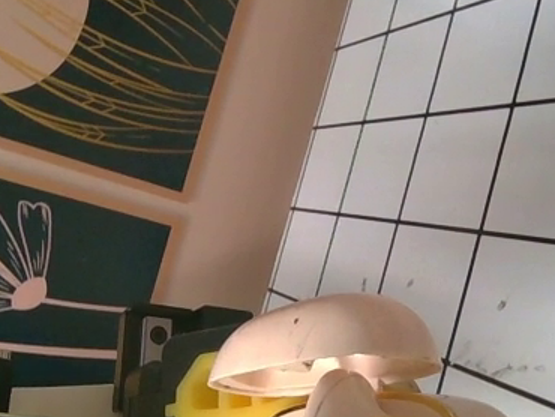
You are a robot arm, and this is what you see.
> Camera-to-surface at [329, 131] range? In meters, please. Reply in plain English.
The estimated depth of the surface at [329, 131] from the camera is 0.684 meters.
> Guess how far the surface at [3, 336] is from the lens. In meters, please. Reply in plain English.
The surface at [3, 336] lies at roughly 0.654 meters from the camera.
> So how far away from us is the surface at [351, 116] in this picture? In meters, please. Reply in plain English.
The surface at [351, 116] appears at a camera distance of 0.650 meters.
